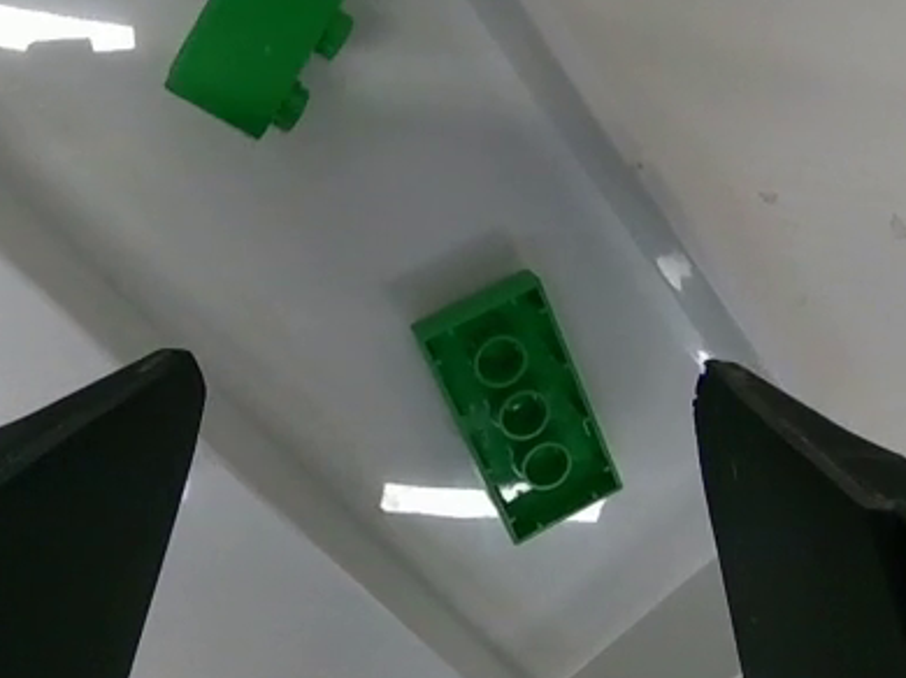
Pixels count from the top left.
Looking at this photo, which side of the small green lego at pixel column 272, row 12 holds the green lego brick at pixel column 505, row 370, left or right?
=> Right.
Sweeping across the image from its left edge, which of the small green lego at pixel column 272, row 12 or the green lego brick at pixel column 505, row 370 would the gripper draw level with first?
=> The small green lego.
